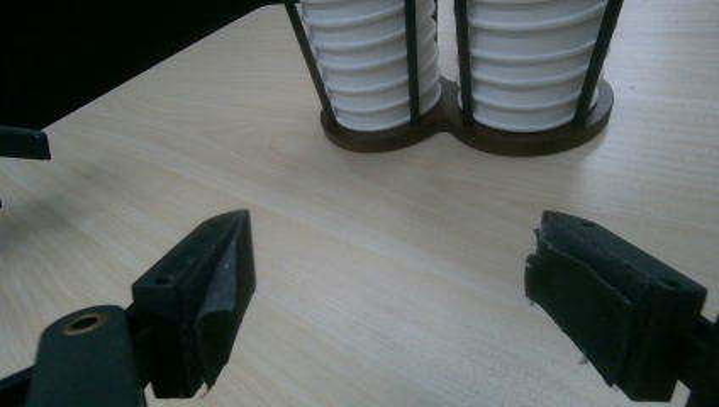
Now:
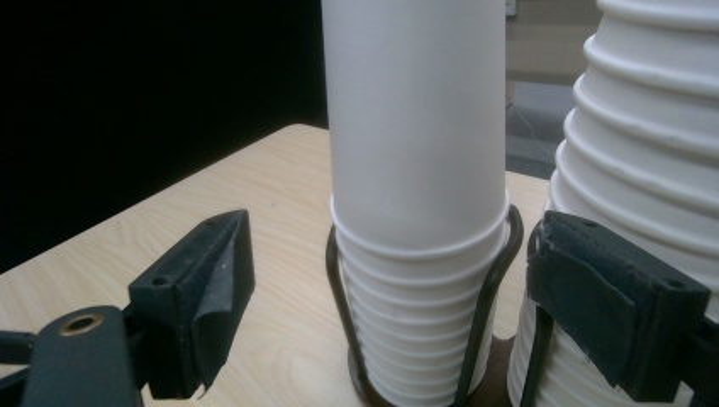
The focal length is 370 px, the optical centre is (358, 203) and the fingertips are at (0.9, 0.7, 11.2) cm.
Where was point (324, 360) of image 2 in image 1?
[301, 132]
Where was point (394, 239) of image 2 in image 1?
out of view
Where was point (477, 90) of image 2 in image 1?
out of view
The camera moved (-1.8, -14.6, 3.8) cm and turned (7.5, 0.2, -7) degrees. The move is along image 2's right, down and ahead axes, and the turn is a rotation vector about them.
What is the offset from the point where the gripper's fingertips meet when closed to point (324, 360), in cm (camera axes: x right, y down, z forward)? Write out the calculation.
Match in image 1: (301, 132)
Lens distortion: small
Without the rotation = (301, 132) rotated by (-7.5, -0.2, 7) degrees = (307, 175)
Parallax in y = 175 − 360 = -185 px
Pixels from centre = 175 − 203 = -28 px
Depth = (focal length × move down − pixels from centre × move ahead) ÷ parallax = (370 × (-14.6) − (-28) × 3.8) ÷ (-185) = (-5402 − (-106.4)) ÷ (-185) = -5295.6 ÷ (-185) = 28.6 cm
Right of the camera = (x − centre x) × depth ÷ focal length = (324 − 358) × 28.6 ÷ 370 = -2.6 cm
Down from the camera = (y − centre y) × depth ÷ focal length = (360 − 203) × 28.6 ÷ 370 = 12.1 cm
Offset = (right, down, depth) − fingertips = (-2.6, 12.1, 28.6) − (0.9, 0.7, 11.2) = (-3.5, 11.4, 17.4) cm
Is that point where the fingertips would close? no
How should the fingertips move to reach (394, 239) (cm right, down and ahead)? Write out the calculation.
Match in image 1: out of view, so can't triangulate
Depth by eye ≈ 15.7 cm
Right of the camera = (x − centre x) × depth ÷ focal length = (394 − 358) × 15.7 ÷ 370 = 1.5 cm
Down from the camera = (y − centre y) × depth ÷ focal length = (239 − 203) × 15.7 ÷ 370 = 1.5 cm
Offset = (right, down, depth) − fingertips = (1.5, 1.5, 15.7) − (0.9, 0.7, 11.2) = (0.6, 0.8, 4.5) cm
Is that point where the fingertips would close? no
